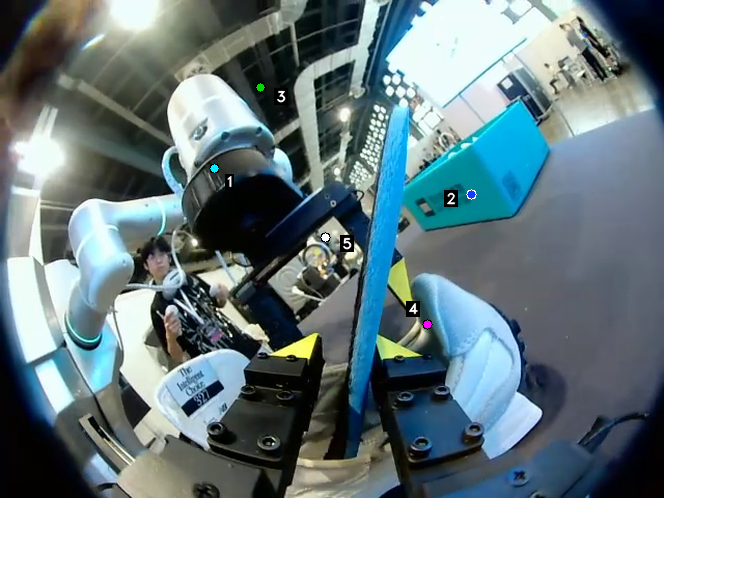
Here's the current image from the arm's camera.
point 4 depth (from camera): 10.5 centimetres
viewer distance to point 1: 9.9 centimetres
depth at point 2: 34.9 centimetres
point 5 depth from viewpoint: 359.8 centimetres
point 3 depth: 386.6 centimetres
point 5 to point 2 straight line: 330.6 centimetres
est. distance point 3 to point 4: 597.2 centimetres
